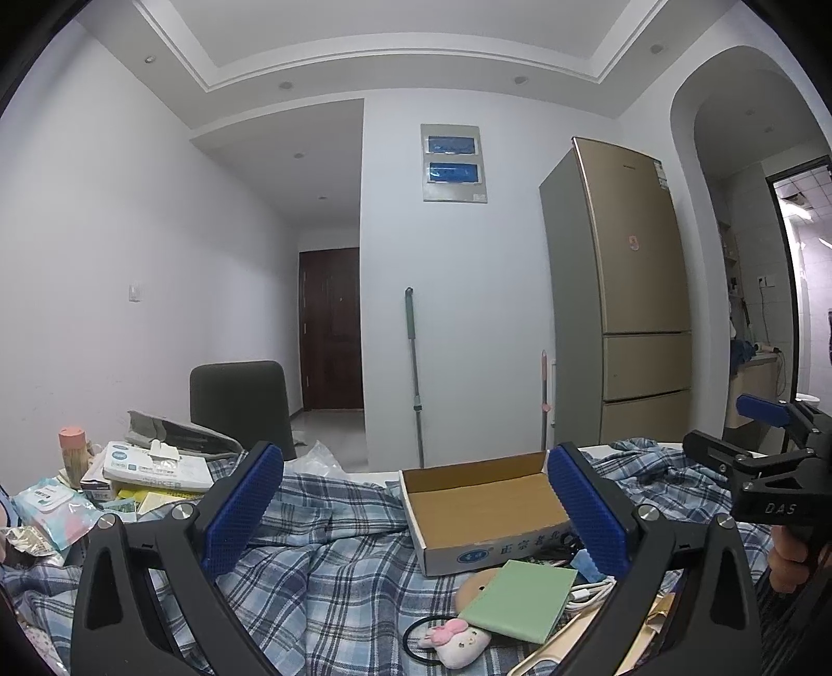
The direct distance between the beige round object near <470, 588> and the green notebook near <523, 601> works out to 0.05 meters.
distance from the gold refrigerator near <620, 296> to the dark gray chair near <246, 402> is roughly 1.39 meters
